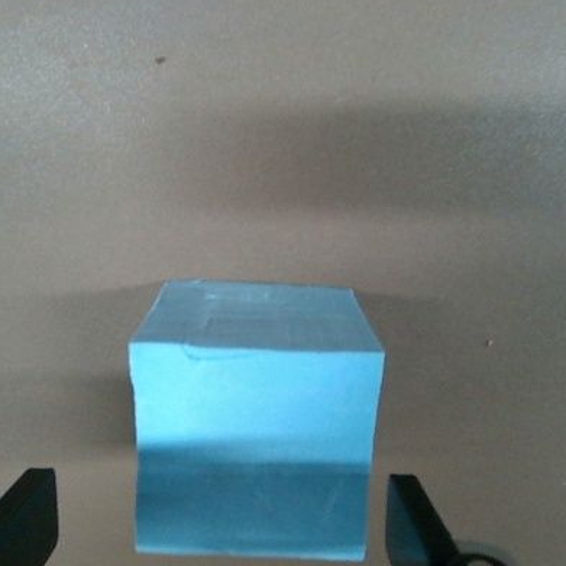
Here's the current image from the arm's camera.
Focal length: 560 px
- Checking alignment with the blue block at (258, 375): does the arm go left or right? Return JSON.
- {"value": "right"}
